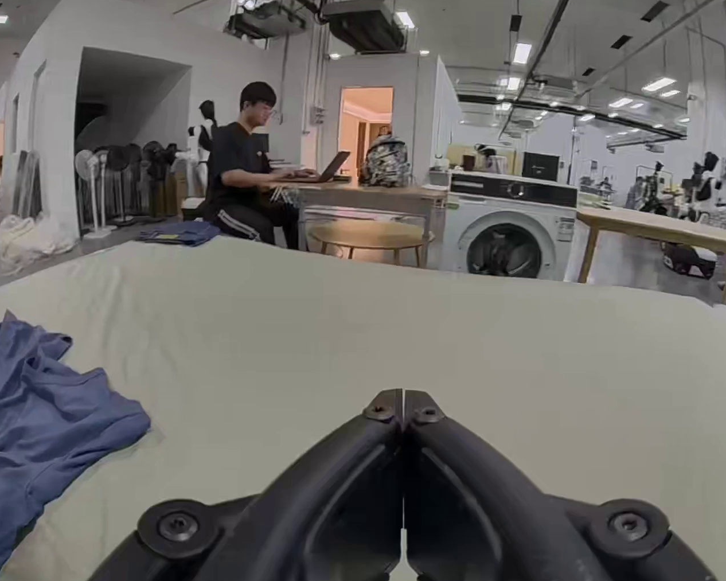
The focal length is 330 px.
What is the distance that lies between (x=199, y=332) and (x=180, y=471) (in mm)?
302

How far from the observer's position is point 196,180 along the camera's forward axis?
4659 mm

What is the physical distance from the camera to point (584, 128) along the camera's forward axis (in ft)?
19.493

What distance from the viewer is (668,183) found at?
13.761 ft

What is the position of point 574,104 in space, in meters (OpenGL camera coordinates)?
(5.357, 4.664, -6.166)

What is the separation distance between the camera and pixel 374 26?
4.232 metres

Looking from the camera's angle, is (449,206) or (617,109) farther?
(617,109)

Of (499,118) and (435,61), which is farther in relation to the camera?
(499,118)

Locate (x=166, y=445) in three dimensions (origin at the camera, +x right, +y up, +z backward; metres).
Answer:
(-0.240, -0.191, -0.327)

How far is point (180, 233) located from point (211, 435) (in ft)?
3.019

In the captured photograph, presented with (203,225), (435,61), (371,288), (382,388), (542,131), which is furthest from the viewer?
(542,131)

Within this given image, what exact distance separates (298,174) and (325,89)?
5456mm

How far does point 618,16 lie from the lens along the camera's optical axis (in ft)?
12.916

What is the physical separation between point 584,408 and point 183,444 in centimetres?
53.5

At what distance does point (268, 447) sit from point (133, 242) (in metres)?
1.023

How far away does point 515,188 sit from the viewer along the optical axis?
1.233 m

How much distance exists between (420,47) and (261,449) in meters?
9.517

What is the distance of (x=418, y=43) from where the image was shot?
22.704ft

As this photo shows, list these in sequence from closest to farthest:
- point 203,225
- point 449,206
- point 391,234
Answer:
point 203,225, point 449,206, point 391,234

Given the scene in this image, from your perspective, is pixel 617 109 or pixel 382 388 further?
pixel 617 109

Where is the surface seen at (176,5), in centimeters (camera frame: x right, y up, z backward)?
(-355.0, 477.8, -363.0)

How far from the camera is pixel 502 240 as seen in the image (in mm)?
1388

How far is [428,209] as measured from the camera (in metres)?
1.546
